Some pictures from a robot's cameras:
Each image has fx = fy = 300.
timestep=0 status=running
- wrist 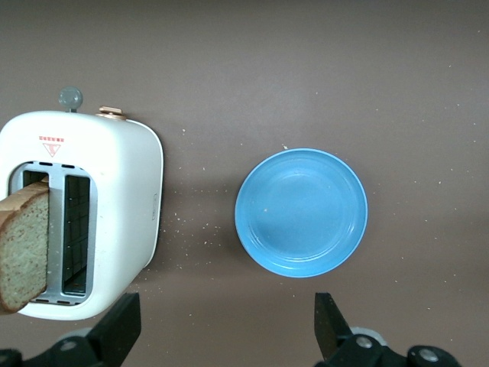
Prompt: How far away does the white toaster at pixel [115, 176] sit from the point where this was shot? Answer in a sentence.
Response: Along the camera's viewing axis, the white toaster at pixel [115, 176] is 11.7 inches out.

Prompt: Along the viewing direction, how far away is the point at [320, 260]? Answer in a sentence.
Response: The camera's distance to the point at [320, 260] comes out to 18.3 inches.

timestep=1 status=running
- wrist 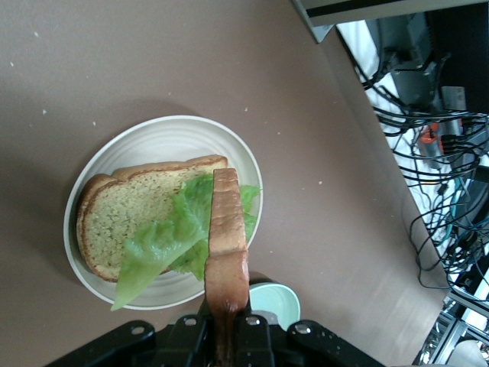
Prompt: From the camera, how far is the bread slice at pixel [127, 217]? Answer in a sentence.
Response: The depth at the bread slice at pixel [127, 217] is 10.1 inches.

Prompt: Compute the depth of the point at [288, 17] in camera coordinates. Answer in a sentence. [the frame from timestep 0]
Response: In camera coordinates, the point at [288, 17] has a depth of 16.7 inches.

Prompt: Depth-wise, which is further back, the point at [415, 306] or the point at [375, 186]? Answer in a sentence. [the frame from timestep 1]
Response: Between the point at [415, 306] and the point at [375, 186], the more distant from the lens is the point at [415, 306].

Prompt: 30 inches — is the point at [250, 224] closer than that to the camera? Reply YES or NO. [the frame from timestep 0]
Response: YES

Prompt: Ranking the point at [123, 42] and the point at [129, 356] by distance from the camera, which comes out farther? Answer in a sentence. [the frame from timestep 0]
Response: When the point at [123, 42] and the point at [129, 356] are compared by camera distance, the farther is the point at [129, 356].

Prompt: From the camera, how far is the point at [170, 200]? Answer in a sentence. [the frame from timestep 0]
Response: The depth at the point at [170, 200] is 18.1 inches.

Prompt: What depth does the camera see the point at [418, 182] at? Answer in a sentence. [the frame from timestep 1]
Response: The point at [418, 182] sits 25.6 inches from the camera.

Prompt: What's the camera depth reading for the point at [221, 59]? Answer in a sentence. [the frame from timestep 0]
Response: The distance between the lens and the point at [221, 59] is 17.0 inches.

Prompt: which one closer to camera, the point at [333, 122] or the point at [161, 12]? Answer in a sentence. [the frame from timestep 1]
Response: Depth-wise, of the point at [333, 122] and the point at [161, 12], the nearer is the point at [161, 12].

